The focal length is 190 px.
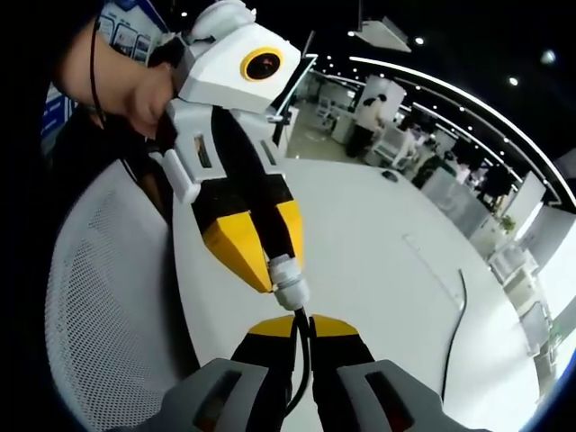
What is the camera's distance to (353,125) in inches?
135.61

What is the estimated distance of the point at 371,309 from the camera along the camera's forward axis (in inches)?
12.03

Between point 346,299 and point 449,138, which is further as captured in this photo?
point 449,138

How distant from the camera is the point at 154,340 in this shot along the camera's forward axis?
16.2 centimetres

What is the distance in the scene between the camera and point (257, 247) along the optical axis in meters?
0.100

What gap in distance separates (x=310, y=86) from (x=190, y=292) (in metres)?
5.947

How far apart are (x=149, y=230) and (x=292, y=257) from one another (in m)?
0.302

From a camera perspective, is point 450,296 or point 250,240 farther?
point 450,296

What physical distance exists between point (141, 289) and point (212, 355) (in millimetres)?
138

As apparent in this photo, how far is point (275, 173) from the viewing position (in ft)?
0.418

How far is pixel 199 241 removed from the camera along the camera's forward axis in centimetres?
31.0

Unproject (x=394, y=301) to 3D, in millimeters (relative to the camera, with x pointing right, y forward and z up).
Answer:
(201, 331, -158)

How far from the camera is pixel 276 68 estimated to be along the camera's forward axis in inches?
3.84

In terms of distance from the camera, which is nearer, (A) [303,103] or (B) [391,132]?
(B) [391,132]

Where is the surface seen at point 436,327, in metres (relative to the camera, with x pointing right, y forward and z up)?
(0.314, 0.296, -0.232)

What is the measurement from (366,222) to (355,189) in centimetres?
18.6

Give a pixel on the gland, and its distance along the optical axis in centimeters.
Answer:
[290,278], 10.3 centimeters

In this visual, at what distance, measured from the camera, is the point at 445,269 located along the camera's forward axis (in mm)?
466

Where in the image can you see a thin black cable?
(306, 351)
